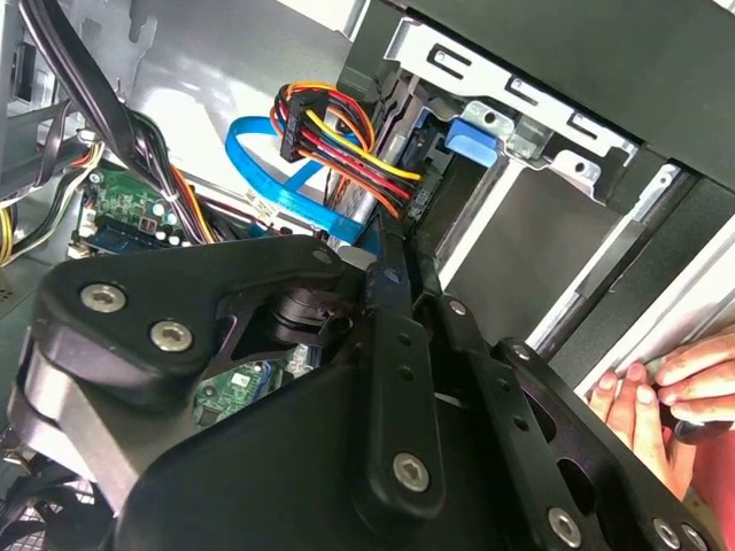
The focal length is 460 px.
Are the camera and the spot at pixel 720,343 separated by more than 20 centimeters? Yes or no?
yes

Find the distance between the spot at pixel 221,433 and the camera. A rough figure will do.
7 centimeters

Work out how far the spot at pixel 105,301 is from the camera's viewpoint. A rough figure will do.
7 centimeters

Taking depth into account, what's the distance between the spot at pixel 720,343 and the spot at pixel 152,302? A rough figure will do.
43 centimeters

